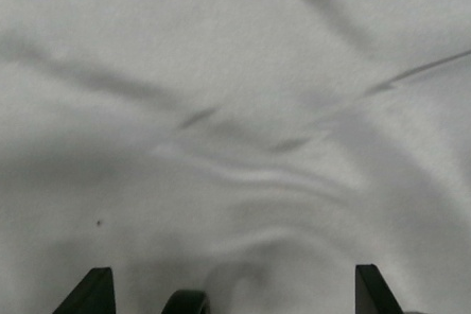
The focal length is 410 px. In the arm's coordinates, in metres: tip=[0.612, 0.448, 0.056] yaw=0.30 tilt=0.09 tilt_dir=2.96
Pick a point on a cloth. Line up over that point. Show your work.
Cloth: pixel (241, 83)
Spot straight below the gripper: (250, 226)
Gap right in the image ~ -0.004 m
Gap up in the image ~ 0.076 m
Image right, in the arm's axes = (cos(yaw), sin(yaw)) = (cos(0.30), sin(0.30)) = (0.955, 0.296)
Image up, in the arm's axes = (-sin(yaw), cos(yaw)) = (-0.296, 0.955)
Move = gap right * image right + gap up * image up = -0.004 * (0.955, 0.296) + 0.076 * (-0.296, 0.955) = (-0.026, 0.071) m
New position = tip + move = (0.612, 0.448) + (-0.026, 0.071) = (0.586, 0.519) m
Length of the move = sqrt((-0.026)**2 + 0.071**2) = 0.076 m
Lined up to begin with (within 0.02 m)? 0.076 >= 0.02, so no
